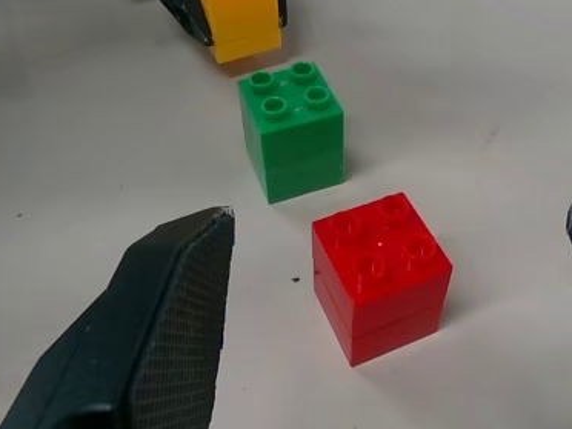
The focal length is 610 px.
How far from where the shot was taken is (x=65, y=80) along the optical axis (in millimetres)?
289

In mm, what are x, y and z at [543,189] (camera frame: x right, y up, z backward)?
(101, 9, -233)

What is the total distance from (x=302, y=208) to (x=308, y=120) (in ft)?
0.125

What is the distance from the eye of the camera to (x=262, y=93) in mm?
219

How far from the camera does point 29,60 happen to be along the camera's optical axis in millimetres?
300

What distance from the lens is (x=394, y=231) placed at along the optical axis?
17.7cm

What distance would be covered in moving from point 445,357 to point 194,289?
0.433 ft

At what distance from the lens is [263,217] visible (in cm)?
23.3

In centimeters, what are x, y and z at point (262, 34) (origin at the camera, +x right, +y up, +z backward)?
(-1.0, 8.0, -27.0)

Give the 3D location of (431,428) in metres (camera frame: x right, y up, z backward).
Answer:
(0.042, -0.062, -0.180)

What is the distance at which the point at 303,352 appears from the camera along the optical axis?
198 millimetres

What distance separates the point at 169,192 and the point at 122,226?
22mm

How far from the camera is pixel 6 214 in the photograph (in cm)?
23.9

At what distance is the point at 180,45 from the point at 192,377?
24.9 centimetres

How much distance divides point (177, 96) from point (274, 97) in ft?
0.263

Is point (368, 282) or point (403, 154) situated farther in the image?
point (403, 154)

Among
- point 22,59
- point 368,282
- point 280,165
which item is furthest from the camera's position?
point 22,59

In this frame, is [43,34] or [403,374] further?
[43,34]

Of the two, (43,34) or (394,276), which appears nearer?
(394,276)

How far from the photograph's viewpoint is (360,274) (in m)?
0.167

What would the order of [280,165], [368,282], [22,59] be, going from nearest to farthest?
[368,282]
[280,165]
[22,59]

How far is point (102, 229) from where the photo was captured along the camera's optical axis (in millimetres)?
232

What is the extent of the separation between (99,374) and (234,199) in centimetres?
17.6
